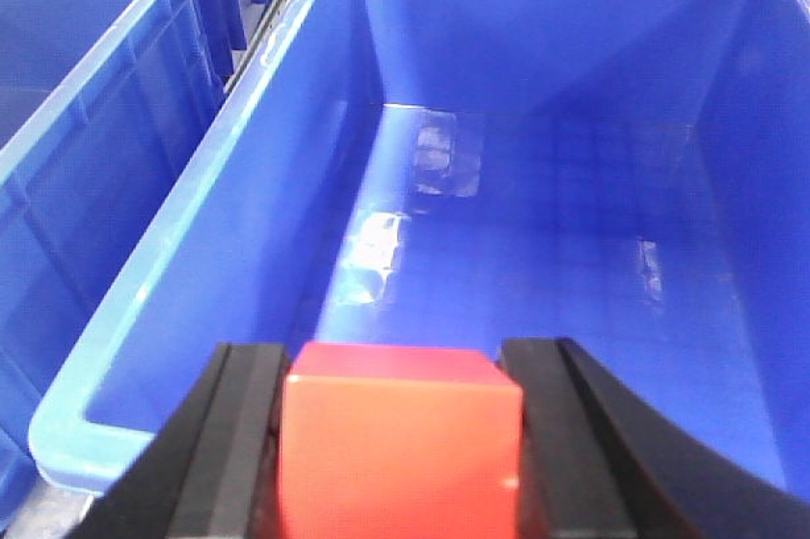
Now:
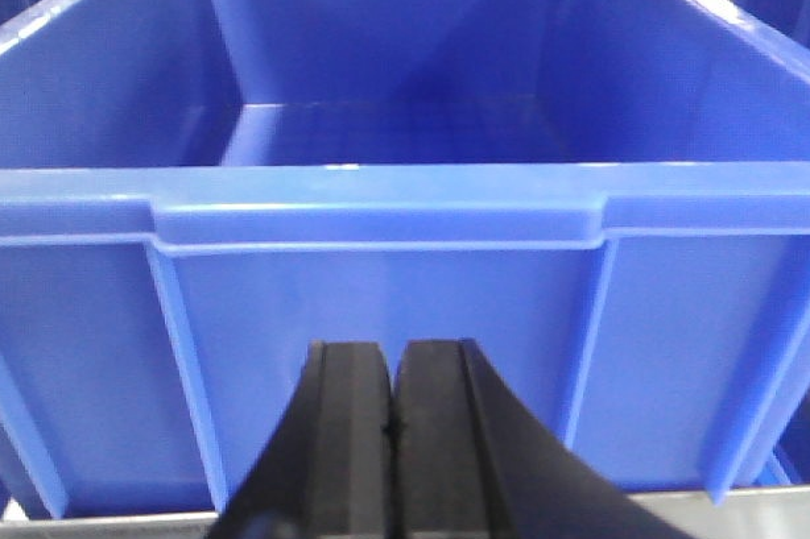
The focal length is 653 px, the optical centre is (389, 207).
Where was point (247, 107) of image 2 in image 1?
[388, 107]
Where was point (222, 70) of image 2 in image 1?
[368, 72]
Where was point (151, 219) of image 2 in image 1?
hidden
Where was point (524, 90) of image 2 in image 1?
[682, 120]
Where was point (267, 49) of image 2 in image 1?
[415, 55]
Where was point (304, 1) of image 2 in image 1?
[459, 13]
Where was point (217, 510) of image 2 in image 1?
out of view
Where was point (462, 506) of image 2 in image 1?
on the gripper
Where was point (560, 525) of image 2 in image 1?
on the gripper
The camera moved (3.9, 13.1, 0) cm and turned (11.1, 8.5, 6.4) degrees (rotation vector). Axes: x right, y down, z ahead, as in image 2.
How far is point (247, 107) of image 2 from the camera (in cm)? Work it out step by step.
Match in image 1: (388, 107)
Lens distortion: small
Without the rotation = (388, 107) rotated by (-11.1, -8.5, -6.4) degrees = (287, 240)
Shift in y = 240 - 107 = 133 px
Pixels from centre = 240 - 207 = 33 px
Depth = (focal length · move down - pixels from centre · move ahead) / shift = (653 · 13.1 - 33 · 0) / 133 = (8554.3 - 0) / 133 = 8554.3 / 133 = 64.3 cm
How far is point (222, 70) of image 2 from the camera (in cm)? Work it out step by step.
Match in image 1: (368, 72)
Lens distortion: small
Without the rotation = (368, 72) rotated by (-11.1, -8.5, -6.4) degrees = (263, 208)
Shift in y = 208 - 70 = 138 px
Pixels from centre = 208 - 207 = 1 px
Depth = (focal length · move down - pixels from centre · move ahead) / shift = (653 · 13.1 - 1 · 0) / 138 = (8554.3 - 0) / 138 = 8554.3 / 138 = 62.0 cm
